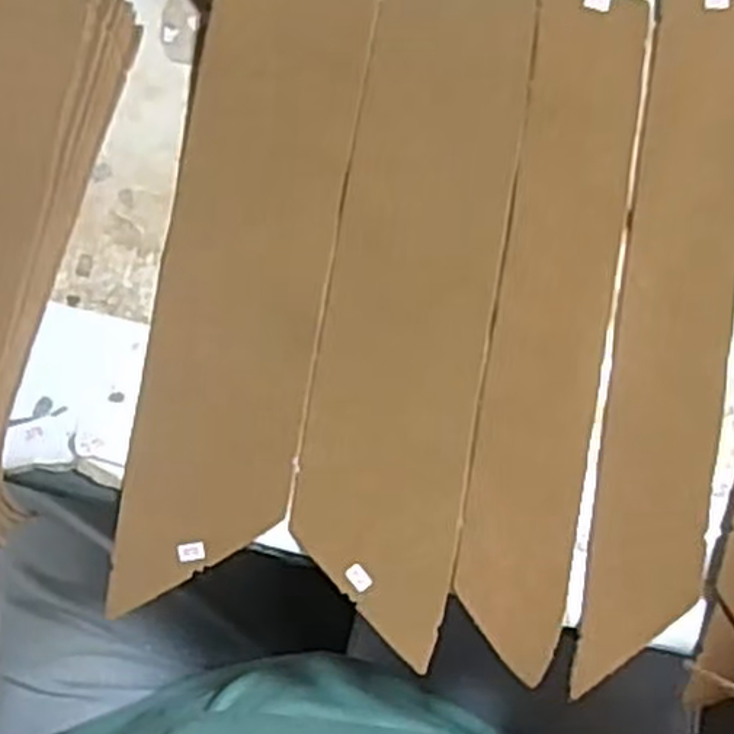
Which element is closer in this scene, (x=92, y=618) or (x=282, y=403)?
(x=282, y=403)

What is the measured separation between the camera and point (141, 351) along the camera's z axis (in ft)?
1.072

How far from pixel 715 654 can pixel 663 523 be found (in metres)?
0.045

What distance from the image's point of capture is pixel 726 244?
345 millimetres

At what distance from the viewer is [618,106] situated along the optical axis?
0.352 m

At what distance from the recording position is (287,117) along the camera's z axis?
34.2cm

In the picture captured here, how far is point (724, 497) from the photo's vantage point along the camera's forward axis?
13.01 inches

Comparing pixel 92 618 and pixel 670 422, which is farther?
pixel 92 618

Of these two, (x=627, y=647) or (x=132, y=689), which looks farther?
(x=132, y=689)

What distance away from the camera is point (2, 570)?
520 mm

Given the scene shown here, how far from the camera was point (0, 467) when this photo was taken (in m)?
0.320

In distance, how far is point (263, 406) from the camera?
0.326 m

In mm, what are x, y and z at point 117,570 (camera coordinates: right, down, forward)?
(-82, 67, 317)

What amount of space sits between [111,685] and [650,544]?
0.289 meters

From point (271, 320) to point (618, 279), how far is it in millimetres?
117

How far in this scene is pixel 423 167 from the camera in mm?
343

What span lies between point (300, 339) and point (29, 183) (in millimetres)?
99

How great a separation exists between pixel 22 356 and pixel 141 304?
0.042 metres

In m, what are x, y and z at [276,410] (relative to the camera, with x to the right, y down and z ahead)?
(-0.030, 0.015, 0.326)

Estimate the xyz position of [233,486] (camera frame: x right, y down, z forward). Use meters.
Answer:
(-0.044, 0.040, 0.322)

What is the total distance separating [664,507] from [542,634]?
5.8 cm
